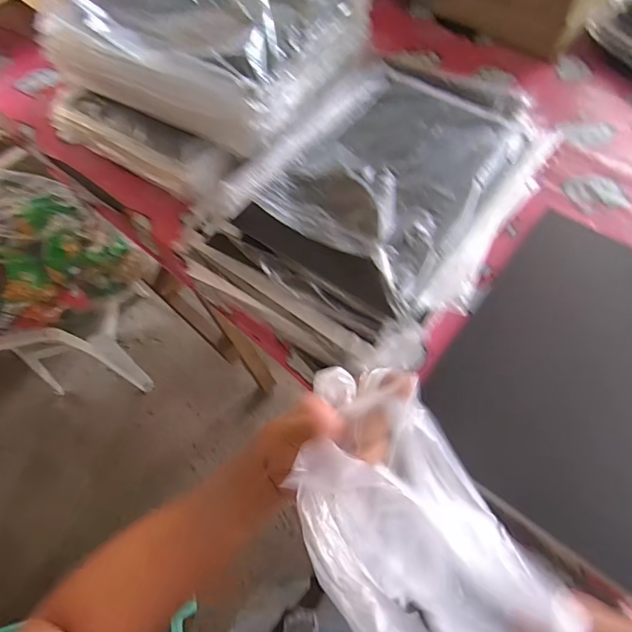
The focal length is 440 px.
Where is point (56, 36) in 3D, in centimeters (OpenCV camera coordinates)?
(-37.4, -40.2, 62.7)

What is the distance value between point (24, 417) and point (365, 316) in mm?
1409

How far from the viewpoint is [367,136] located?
2.063 feet

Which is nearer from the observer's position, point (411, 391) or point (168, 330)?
point (411, 391)

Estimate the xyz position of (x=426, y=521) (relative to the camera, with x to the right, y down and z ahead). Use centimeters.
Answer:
(8.1, 15.0, 31.8)

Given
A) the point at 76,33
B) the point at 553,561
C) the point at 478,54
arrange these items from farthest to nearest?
the point at 478,54, the point at 76,33, the point at 553,561

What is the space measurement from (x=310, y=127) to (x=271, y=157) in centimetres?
8.2

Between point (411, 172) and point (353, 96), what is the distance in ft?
0.56

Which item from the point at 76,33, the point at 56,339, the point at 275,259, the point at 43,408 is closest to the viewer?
the point at 275,259

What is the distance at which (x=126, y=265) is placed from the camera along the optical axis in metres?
1.18

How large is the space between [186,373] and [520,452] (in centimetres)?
114.5

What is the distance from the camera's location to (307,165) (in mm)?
589

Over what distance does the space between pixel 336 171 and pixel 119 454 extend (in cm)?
123.0

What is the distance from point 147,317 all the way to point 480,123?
4.127 feet

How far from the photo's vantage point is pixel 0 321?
0.96 metres

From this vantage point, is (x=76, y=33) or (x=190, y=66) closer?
(x=190, y=66)

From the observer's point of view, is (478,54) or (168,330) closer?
(478,54)

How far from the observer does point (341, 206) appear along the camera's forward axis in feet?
1.81

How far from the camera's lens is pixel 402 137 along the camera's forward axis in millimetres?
628

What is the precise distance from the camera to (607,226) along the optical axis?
60.4 cm

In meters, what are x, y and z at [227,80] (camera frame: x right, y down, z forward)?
(-0.107, -0.285, 0.528)

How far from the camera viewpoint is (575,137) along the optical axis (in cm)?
71.2

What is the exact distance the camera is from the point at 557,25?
78.3 cm
